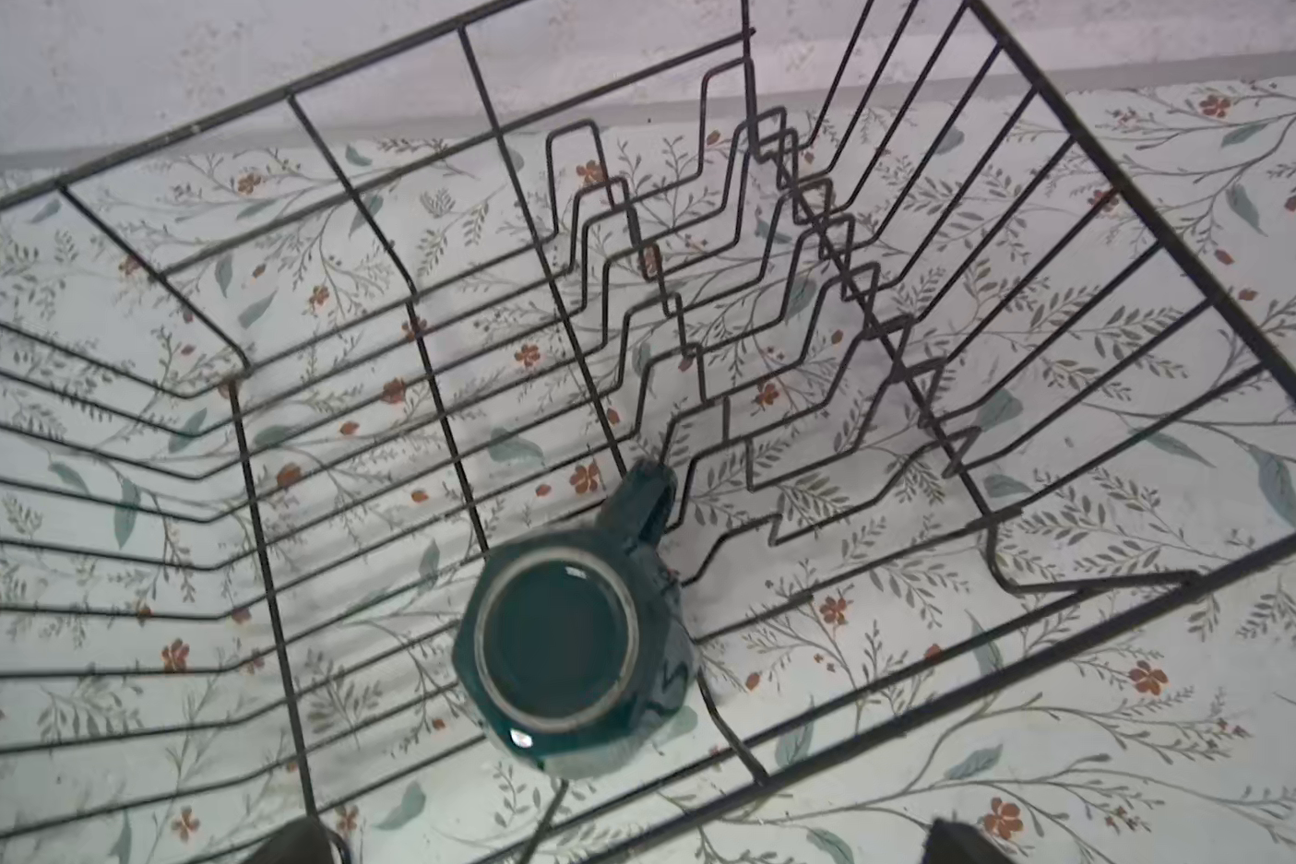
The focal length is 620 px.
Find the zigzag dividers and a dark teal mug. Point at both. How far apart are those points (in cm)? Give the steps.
Zigzag dividers: at (688, 304), depth ≈ 36.0 cm
Dark teal mug: at (566, 657), depth ≈ 17.2 cm
Difference in the image plane ≈ 15.7 cm
Depth difference = 36.0 − 17.2 = 18.8 cm
Straight-line distance = √(difference in the image plane² + depth difference²) = √(15.7² + 18.8²) = 24.5 cm
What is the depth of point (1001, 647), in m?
0.290
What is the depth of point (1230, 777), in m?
0.265
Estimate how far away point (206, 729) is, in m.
0.317
